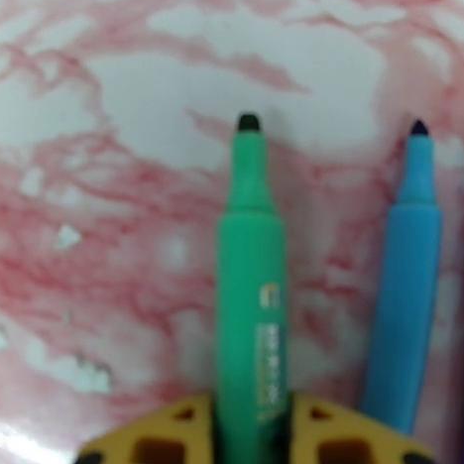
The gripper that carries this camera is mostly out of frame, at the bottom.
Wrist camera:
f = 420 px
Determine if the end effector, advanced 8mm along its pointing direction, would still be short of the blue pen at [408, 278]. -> Yes
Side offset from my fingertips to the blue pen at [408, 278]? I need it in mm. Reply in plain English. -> The TCP must translate sideways to align with the blue pen at [408, 278], by 34mm to the right.
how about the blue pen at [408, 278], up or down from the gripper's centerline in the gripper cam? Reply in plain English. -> To point right at the blue pen at [408, 278], the image-frame shift for the gripper is up.
